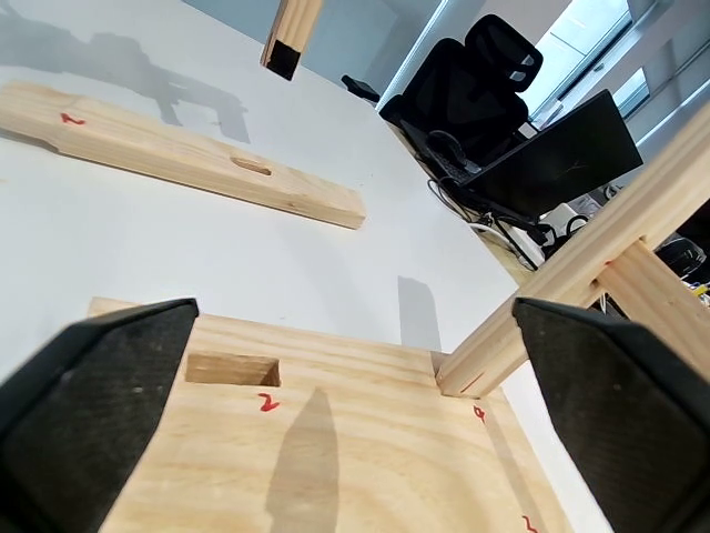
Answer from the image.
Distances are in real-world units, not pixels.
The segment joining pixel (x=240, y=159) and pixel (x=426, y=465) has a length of 23.0 centimeters.
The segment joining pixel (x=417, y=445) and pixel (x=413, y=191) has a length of 39.2 centimeters.
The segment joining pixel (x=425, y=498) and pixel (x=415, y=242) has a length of 27.1 centimeters.
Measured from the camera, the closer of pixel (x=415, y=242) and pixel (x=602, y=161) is pixel (x=415, y=242).
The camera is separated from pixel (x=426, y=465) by 16.0 centimeters.
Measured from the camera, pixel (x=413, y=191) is 48.7 centimeters away.
